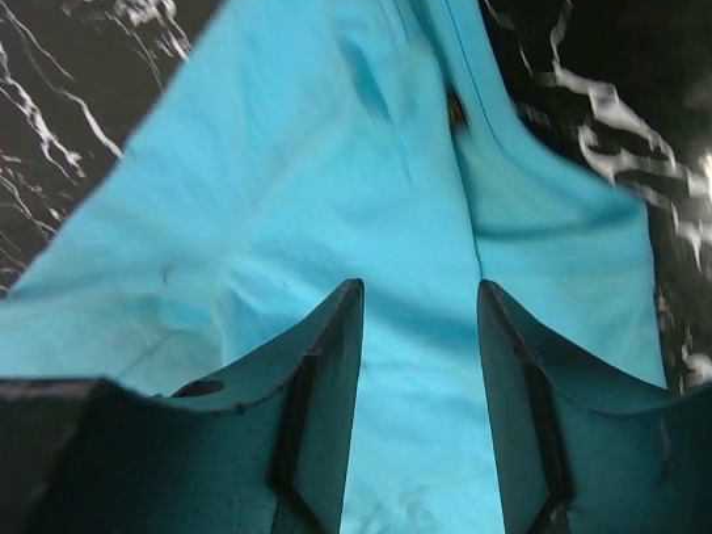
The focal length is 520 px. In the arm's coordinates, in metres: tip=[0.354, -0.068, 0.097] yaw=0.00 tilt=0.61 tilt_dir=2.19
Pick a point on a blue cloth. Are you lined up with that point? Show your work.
Blue cloth: at (295, 165)
Going straight down, the gripper lands at: (493, 201)
Gap right in the image ~ -0.097 m
Gap up in the image ~ 0.009 m
Image right, in the arm's axes = (cos(yaw), sin(yaw)) = (cos(0.00), sin(0.00)) = (1.000, 0.000)
Image up, in the arm's axes = (-sin(yaw), cos(yaw)) = (0.000, 1.000)
Move = gap right * image right + gap up * image up = -0.097 * (1.000, 0.000) + 0.009 * (0.000, 1.000) = (-0.097, 0.009) m
New position = tip + move = (0.354, -0.068) + (-0.097, 0.009) = (0.257, -0.059) m
Length of the move = sqrt((-0.097)**2 + 0.009**2) = 0.097 m
Lined up (within 0.02 m)? 0.097 >= 0.02, so no
